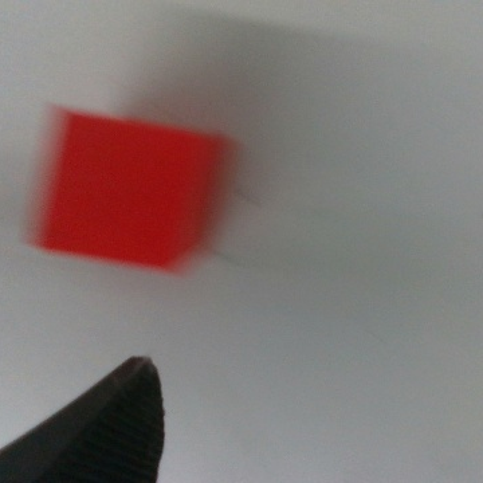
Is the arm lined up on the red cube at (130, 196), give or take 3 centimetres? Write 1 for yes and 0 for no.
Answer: 0
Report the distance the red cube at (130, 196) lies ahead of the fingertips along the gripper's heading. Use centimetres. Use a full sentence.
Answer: Along where the gripper points, the separation between its tips and the red cube at (130, 196) is 8 centimetres.
